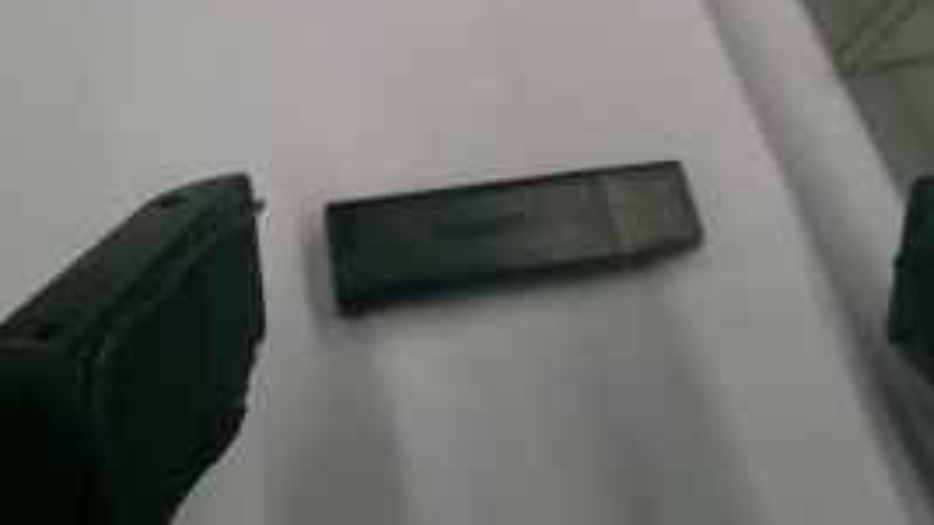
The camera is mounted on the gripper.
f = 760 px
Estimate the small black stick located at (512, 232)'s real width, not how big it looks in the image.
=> 1.5 centimeters
